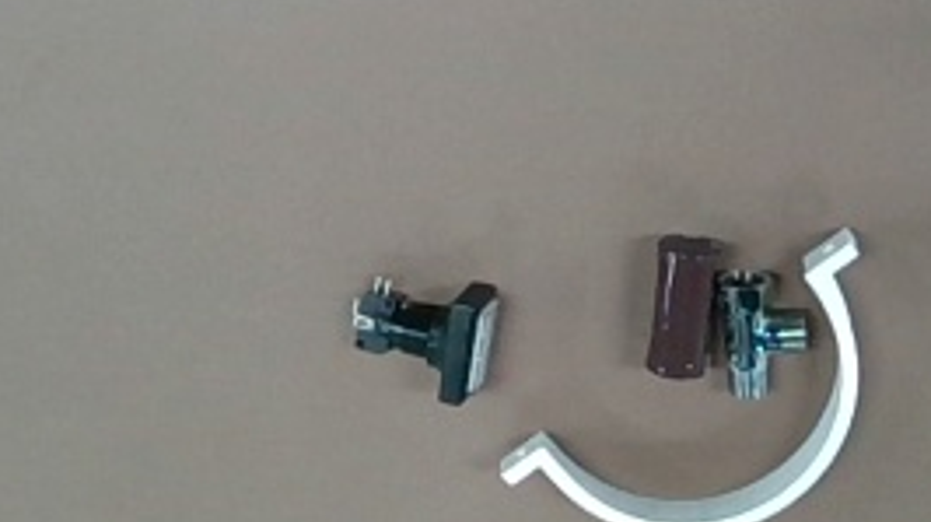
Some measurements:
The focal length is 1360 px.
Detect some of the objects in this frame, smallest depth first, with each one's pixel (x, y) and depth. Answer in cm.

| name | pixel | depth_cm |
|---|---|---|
| dark brown cylinder | [687, 264] | 61.0 |
| black metal connector | [453, 338] | 61.8 |

